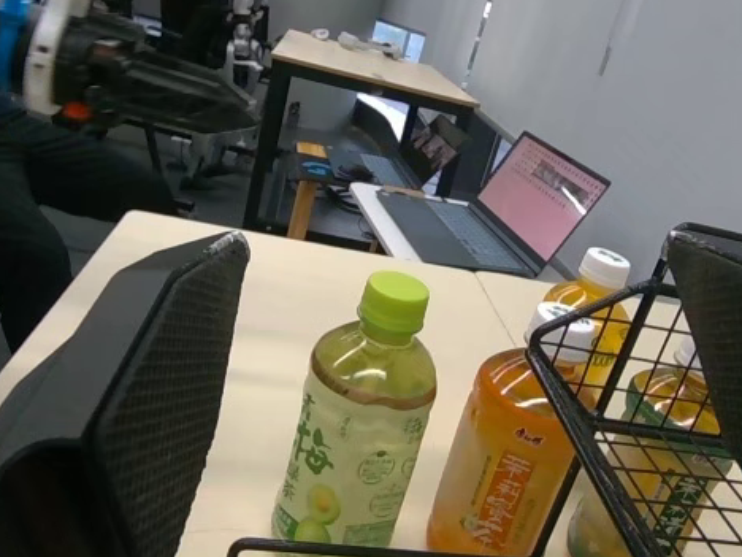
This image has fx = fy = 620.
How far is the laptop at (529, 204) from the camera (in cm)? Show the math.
Actual span ~ 37.3 cm
Opposite edges: (418, 251), (599, 176)
Span in the image = sqrt((599 - 418)**2 + (251 - 176)**2) = 196 px
Depth = focal length * actual span / span in the image = 620 * 37.3 / 196 = 118.0 cm
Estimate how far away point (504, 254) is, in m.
1.191
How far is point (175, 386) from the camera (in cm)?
7.3
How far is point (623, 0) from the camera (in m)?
1.405
